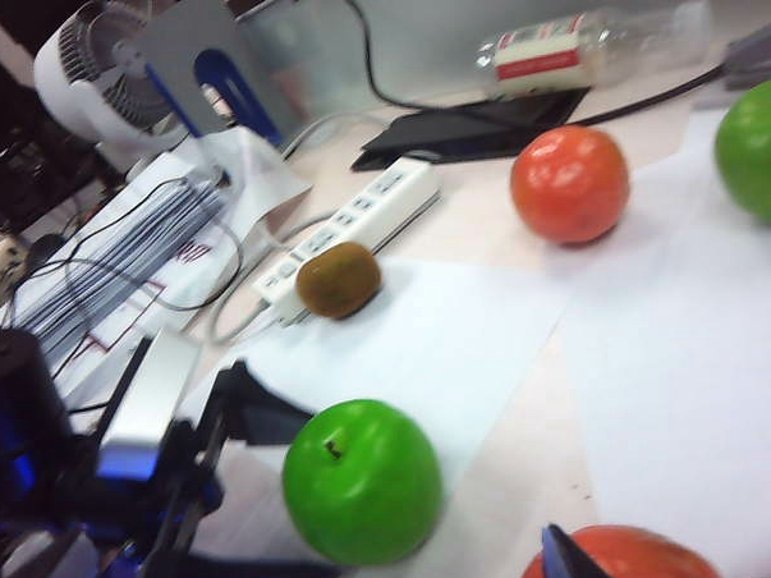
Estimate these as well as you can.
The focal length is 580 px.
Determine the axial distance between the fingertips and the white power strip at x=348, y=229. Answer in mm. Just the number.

423

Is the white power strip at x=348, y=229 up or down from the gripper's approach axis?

down

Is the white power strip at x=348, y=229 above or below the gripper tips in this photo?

above

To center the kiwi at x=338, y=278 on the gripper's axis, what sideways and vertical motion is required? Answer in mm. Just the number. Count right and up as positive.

[-23, -142]

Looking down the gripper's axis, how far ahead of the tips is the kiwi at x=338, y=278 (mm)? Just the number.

343

